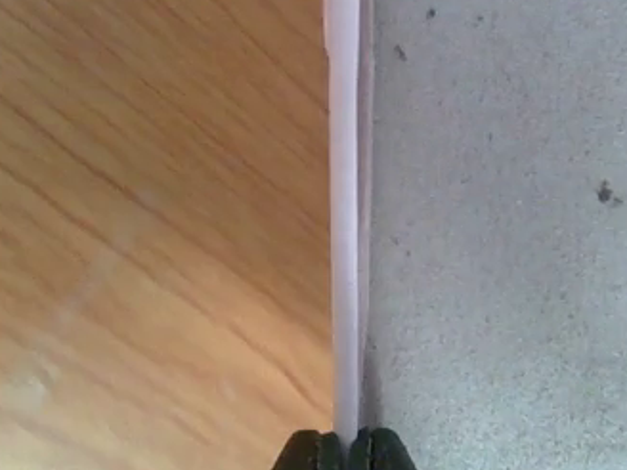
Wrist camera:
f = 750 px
Query: Estimate the true distance between the spot at 507,279 and the spot at 182,170.
Result: about 5.2 centimeters
Query: Estimate the true distance between the spot at 259,383 and the spot at 260,195.
Result: about 3.2 centimeters
Query: Estimate the true distance between the spot at 564,111 and the spot at 100,149.
Result: about 6.8 centimeters
Query: Find the distance between the spot at 100,149 and the camera.
Result: about 10.8 centimeters
Query: I want to know how far the spot at 182,170 is from the camera.
Result: about 11.4 centimeters
Query: How far away does the spot at 259,383 sit from the point where this was shot?
Result: about 12.7 centimeters
Query: Give me the depth of the spot at 507,279.
Result: about 11.2 centimeters
Query: From where this photo was taken, how far away is the spot at 216,195?
Result: about 11.7 centimeters
